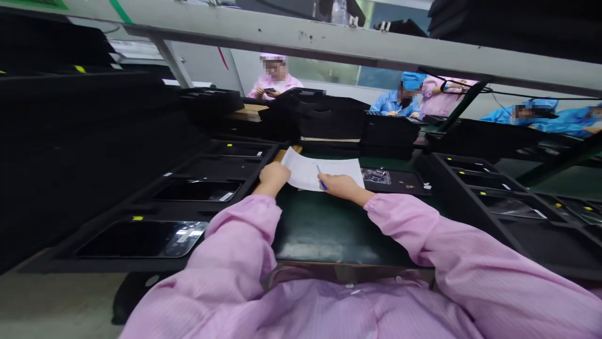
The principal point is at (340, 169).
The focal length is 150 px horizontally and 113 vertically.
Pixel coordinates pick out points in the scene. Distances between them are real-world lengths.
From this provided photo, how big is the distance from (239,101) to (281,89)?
0.463 metres

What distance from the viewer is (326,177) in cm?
37.3

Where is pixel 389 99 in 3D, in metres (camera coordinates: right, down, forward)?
(0.476, -0.897, 1.450)

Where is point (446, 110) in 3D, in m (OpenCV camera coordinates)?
(1.069, -0.784, 1.499)

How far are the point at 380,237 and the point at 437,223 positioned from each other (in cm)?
14.4

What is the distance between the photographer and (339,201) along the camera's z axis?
434 millimetres

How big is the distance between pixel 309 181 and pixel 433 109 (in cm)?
176.5

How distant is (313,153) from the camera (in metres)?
0.646

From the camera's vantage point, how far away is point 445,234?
0.770 feet

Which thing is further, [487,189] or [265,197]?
[487,189]

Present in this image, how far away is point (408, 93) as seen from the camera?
4.200 ft

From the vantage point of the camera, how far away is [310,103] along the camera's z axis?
419mm

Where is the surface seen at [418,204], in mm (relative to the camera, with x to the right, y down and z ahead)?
(155, 90, 297)

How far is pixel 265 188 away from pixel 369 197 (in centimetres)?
23.5

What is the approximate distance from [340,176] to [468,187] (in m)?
0.368

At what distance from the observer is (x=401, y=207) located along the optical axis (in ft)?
0.932

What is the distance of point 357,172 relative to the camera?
52.3 cm

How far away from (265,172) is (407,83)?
1.445 metres

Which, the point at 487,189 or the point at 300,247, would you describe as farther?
the point at 487,189

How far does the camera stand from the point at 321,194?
0.447m
